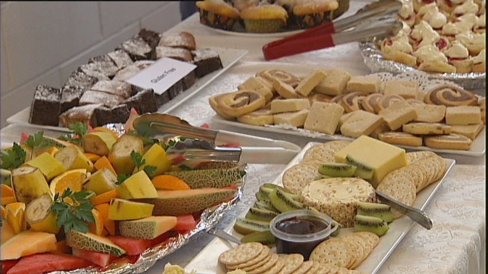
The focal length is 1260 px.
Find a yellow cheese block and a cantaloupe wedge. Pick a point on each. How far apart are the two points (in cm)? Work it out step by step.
Yellow cheese block: pixel (373, 156), depth ≈ 186.8 cm
Cantaloupe wedge: pixel (187, 200), depth ≈ 179.6 cm
Offset across the image ≈ 28.0 cm
Depth offset = 186.8 − 179.6 = 7.2 cm
Total distance = √(offset across the image² + depth offset²) = √(28.0² + 7.2²) = 28.9 cm
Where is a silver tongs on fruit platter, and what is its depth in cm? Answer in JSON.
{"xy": [214, 142], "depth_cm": 198.9}
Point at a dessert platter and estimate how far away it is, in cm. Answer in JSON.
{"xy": [115, 85], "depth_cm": 226.1}
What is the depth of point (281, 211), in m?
1.782
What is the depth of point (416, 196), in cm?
185.8
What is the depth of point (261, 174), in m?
2.011
